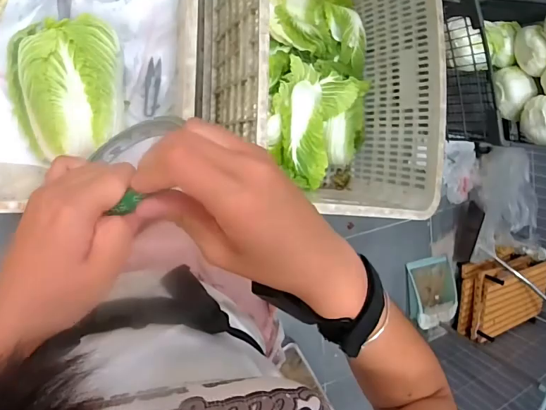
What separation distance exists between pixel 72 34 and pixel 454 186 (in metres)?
1.737

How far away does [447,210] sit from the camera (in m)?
1.923

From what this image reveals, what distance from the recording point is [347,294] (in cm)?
27.3

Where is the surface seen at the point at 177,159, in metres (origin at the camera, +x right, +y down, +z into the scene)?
(-0.043, -0.022, 0.197)

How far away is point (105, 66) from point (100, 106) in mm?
61

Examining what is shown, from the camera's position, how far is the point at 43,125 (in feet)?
1.755

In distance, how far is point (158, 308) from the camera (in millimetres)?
359

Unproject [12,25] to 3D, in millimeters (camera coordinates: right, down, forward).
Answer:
(-383, -306, 556)

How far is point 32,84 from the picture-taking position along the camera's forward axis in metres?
0.515

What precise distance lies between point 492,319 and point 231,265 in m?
1.975

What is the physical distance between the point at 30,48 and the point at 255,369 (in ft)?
1.697

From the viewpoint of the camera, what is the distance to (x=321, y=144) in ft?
3.607

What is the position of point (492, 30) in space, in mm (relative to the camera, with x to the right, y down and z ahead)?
(678, -528, 1094)

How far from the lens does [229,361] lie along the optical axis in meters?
0.322

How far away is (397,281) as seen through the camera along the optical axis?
1.886 m

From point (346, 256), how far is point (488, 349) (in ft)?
6.657

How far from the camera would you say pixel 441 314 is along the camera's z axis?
1.860 meters
